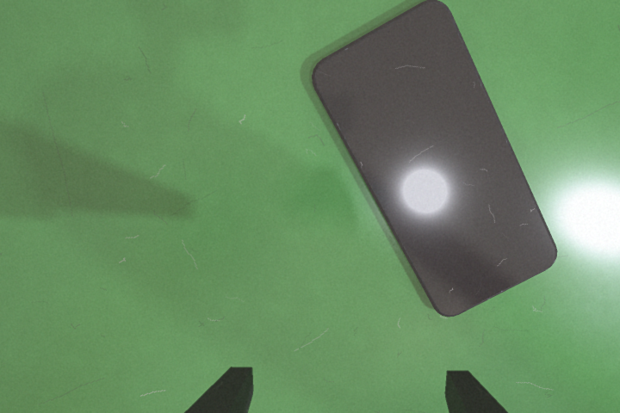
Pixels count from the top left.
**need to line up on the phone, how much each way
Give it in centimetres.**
Move 4.3 cm right and 5.4 cm up.

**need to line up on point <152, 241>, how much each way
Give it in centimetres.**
Move 10.6 cm left and 0.9 cm up.

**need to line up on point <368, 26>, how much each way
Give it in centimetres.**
Move 0.8 cm right and 11.7 cm up.

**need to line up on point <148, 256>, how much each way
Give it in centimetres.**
Move 10.9 cm left and 0.1 cm up.

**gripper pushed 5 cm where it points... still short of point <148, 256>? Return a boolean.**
true

